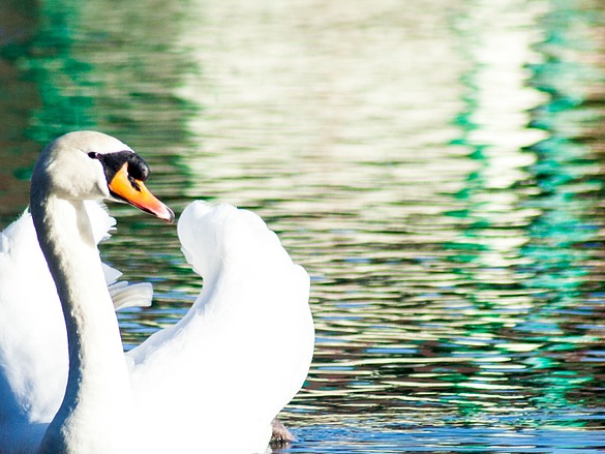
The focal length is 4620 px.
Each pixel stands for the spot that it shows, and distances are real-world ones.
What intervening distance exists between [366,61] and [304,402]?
3309cm

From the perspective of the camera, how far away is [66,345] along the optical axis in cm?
2022

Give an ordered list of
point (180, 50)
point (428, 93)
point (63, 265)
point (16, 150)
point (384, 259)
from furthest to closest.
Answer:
point (180, 50)
point (428, 93)
point (16, 150)
point (384, 259)
point (63, 265)

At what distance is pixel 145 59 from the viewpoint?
183 ft

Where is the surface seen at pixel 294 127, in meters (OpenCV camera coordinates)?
(-0.08, -0.93, 43.34)

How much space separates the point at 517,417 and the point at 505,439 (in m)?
0.81

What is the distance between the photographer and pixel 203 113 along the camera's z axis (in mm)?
45449

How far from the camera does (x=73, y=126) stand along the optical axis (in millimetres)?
42884

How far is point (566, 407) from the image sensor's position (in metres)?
21.1

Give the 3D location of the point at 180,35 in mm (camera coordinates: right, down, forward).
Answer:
(-1648, -2584, 62367)

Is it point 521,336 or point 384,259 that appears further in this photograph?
point 384,259

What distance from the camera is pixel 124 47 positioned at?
194ft

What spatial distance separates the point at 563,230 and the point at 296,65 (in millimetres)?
22725

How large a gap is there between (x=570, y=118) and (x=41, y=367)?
25.2 metres

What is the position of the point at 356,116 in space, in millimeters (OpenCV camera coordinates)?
(525, -1081, 45143)

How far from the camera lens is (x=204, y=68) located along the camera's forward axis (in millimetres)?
53553

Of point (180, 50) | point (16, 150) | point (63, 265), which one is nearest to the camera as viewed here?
point (63, 265)

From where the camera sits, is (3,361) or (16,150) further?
(16,150)

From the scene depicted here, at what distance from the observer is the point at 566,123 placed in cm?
4394

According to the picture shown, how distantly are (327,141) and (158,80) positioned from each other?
9.89m

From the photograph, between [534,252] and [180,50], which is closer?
[534,252]

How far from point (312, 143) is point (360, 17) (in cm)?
2558

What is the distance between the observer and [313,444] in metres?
20.3
